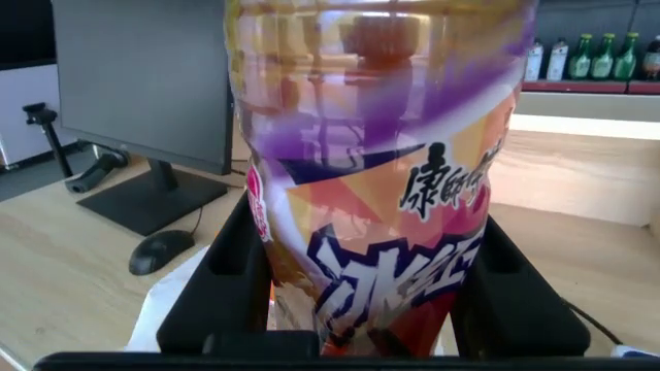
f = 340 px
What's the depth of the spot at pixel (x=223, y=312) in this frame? 70 mm
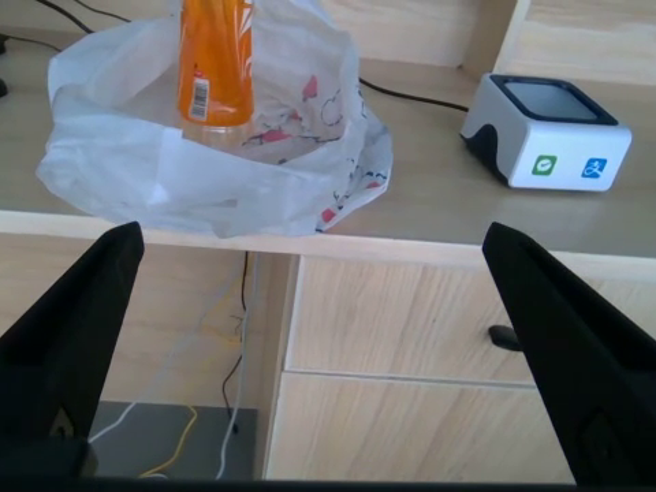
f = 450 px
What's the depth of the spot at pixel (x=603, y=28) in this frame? 734 mm
